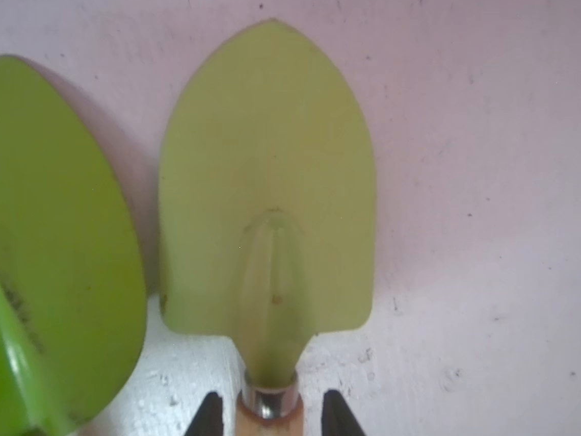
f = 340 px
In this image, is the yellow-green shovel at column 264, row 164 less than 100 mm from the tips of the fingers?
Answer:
yes
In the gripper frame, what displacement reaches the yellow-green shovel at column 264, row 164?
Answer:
left 3 mm, up 52 mm, forward 45 mm
